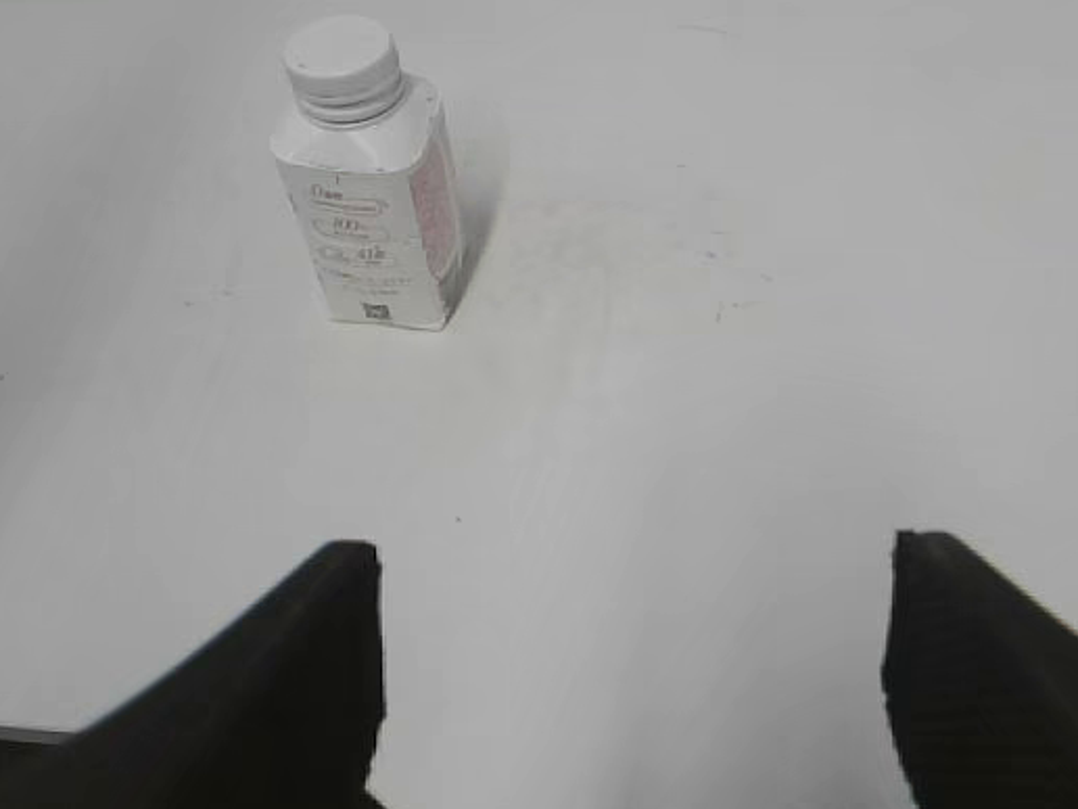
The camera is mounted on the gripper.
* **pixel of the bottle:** x=372, y=216
